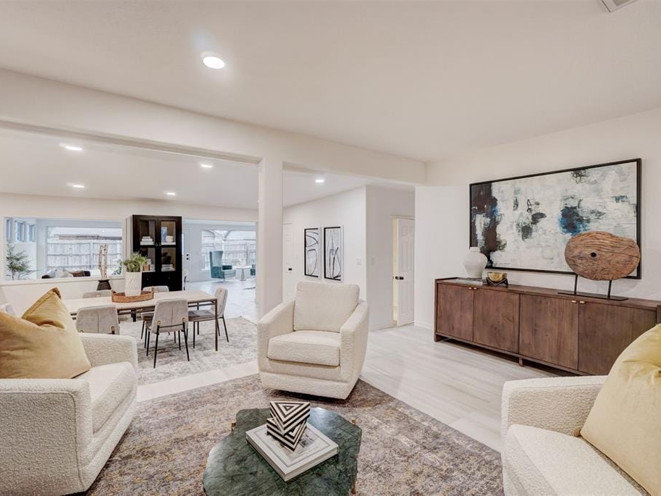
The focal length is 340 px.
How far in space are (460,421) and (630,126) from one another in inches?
122

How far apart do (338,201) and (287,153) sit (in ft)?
8.66

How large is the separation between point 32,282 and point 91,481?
5.47 meters

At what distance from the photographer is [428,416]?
2620mm

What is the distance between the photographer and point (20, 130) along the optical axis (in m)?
2.44

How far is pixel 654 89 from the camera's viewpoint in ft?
9.19

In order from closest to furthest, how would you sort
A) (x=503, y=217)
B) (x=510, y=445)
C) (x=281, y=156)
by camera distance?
(x=510, y=445) < (x=281, y=156) < (x=503, y=217)

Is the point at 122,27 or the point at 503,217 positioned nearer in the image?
the point at 122,27

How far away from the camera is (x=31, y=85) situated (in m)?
2.35

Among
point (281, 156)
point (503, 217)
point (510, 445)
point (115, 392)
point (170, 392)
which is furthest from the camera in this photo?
point (503, 217)

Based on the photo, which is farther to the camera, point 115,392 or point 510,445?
point 115,392

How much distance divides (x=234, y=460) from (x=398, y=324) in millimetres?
4232

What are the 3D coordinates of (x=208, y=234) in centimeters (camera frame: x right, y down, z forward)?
(-449, -48, 1230)

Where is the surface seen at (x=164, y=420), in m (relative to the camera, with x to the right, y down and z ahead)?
(-1.23, 1.27, 2.47)

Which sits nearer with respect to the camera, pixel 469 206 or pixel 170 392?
pixel 170 392

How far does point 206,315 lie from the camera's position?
4.26 meters

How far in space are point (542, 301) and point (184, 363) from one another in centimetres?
378

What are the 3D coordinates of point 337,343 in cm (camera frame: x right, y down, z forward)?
(6, 79, 282)

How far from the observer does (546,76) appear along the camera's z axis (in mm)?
2572

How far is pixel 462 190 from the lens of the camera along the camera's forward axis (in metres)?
4.65

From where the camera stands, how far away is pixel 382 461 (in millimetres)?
2107

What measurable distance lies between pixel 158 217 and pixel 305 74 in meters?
5.23

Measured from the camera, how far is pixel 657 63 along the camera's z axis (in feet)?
7.99
